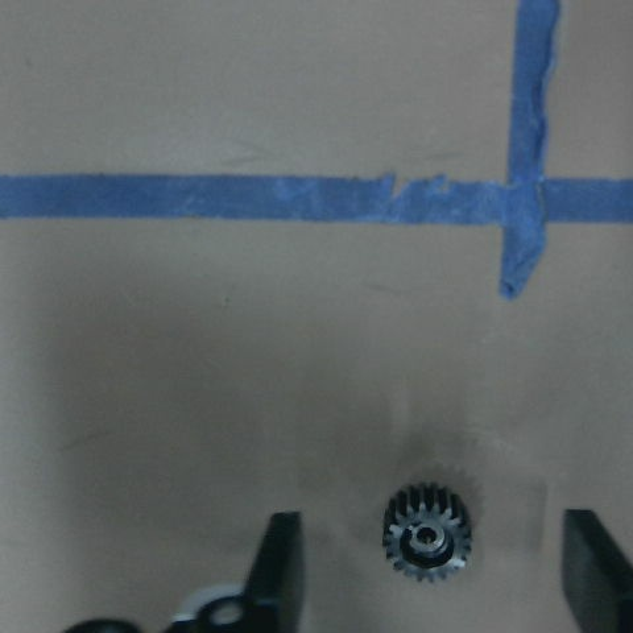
Input: Let's figure out how wide the small black toothed bearing gear at pixel (x=425, y=526) is. Report lengths in inches. Digits only.
Output: 0.9
Input: depth of the small black toothed bearing gear at pixel (x=425, y=526)
Report lengths in inches. Digits only.
Output: 6.0
